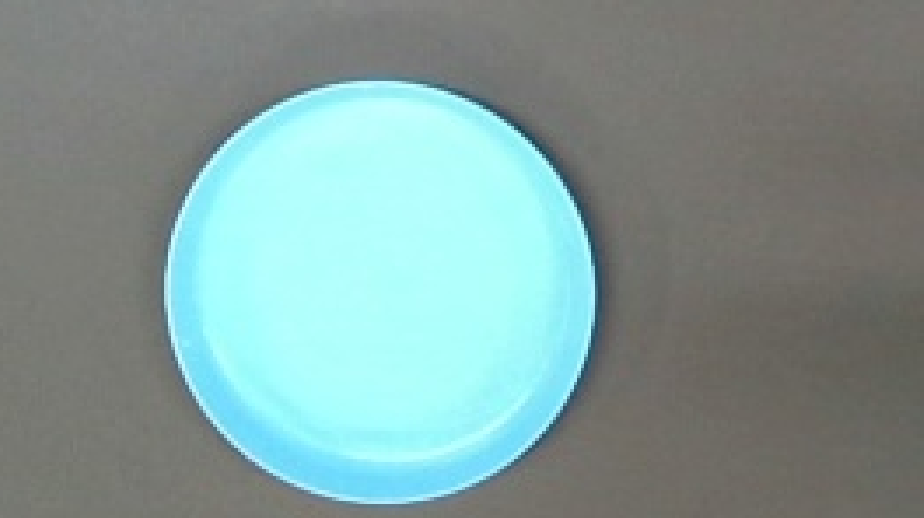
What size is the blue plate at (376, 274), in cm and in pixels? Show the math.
Real size ≈ 18.7 cm
Edge pixels: (166, 292), (593, 292)
Size in the image = 593 - 166 = 427 px
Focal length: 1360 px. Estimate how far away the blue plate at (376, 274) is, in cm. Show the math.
Distance = focal length * real size / size in the image = 1360 * 18.7 / 427 = 59.6 cm
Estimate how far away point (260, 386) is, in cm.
60.5
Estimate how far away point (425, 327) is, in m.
0.603
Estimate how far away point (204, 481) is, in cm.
61.1
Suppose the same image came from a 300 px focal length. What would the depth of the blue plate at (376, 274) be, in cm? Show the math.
Distance = focal length * real size / size in the image = 300 * 18.7 / 427 = 13.1 cm
